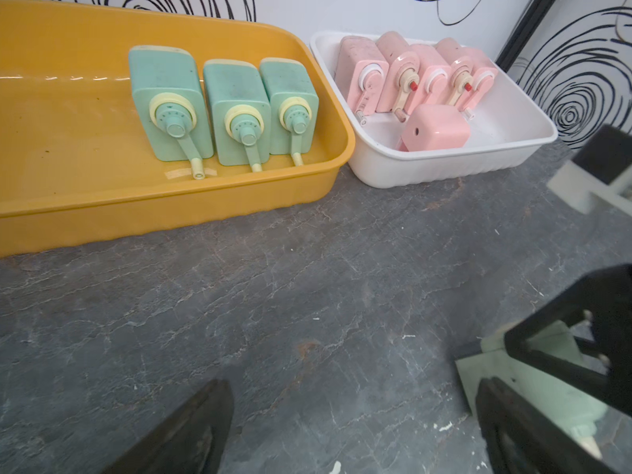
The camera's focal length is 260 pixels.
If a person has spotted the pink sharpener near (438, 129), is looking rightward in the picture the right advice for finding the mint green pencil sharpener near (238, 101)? no
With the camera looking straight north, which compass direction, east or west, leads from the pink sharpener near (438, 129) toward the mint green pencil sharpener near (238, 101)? west
